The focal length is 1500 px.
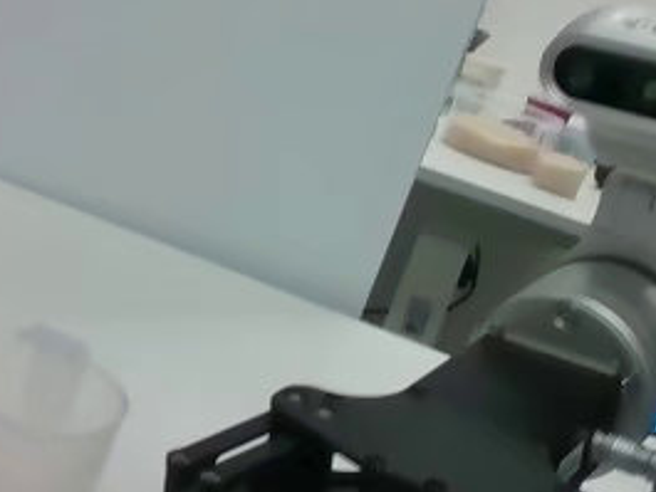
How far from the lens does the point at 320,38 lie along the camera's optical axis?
823mm

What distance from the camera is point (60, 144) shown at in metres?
0.853

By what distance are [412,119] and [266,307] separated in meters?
0.132

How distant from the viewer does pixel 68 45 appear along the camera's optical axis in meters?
0.840

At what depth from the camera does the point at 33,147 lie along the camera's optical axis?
855mm

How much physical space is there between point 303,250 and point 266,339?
0.360 feet

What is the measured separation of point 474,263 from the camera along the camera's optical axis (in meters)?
1.623

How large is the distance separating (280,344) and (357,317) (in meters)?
0.113

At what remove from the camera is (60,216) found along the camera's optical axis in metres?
0.828

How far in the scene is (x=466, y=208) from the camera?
1.611 m

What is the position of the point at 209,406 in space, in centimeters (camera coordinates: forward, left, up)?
(63.1, 5.0, -6.8)

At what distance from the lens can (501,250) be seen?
161.6cm

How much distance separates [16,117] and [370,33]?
20.8 cm

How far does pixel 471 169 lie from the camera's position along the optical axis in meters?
1.626

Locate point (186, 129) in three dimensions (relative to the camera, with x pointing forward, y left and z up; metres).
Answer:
(0.843, 0.079, 0.066)

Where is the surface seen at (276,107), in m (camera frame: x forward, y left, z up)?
(0.834, 0.029, 0.077)
